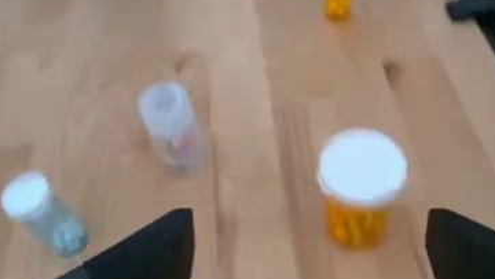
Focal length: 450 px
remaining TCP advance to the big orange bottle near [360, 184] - 109 millimeters
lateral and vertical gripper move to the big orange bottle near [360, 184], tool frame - right by 37 millimeters / down by 34 millimeters
